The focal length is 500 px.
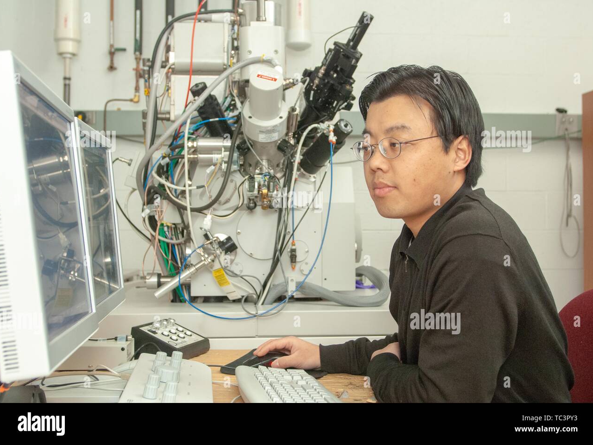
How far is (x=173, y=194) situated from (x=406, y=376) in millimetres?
1016

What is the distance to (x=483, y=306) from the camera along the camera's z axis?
804 millimetres

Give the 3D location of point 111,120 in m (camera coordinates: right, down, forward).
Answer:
(-0.94, -0.52, 2.51)

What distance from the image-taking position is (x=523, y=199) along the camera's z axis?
2.72 metres

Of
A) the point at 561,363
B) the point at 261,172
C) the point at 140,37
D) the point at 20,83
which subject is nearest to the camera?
the point at 20,83

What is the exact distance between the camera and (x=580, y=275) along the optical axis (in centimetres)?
273

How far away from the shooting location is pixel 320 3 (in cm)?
260

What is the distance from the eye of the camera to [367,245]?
2.68m

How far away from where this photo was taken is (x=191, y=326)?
57.2 inches

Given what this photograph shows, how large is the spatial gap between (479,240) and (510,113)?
2.08 m

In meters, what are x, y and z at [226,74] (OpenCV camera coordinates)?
(-0.21, -0.44, 1.48)

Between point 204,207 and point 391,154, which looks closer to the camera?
point 391,154

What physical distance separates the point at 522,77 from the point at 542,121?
264mm

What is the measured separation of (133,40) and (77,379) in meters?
2.07

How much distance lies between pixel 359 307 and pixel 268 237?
371 mm

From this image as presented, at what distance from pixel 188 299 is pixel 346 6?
70.4 inches

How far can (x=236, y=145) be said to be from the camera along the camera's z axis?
1.59 m

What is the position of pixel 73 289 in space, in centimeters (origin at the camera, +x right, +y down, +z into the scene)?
(-35, 11, 78)

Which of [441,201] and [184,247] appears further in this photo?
[184,247]

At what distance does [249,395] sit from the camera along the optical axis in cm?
83

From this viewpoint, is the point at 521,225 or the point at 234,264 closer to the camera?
the point at 234,264

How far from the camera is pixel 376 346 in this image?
1.18 metres

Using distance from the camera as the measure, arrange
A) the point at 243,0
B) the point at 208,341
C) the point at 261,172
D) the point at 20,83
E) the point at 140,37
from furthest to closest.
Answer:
the point at 140,37 → the point at 243,0 → the point at 261,172 → the point at 208,341 → the point at 20,83
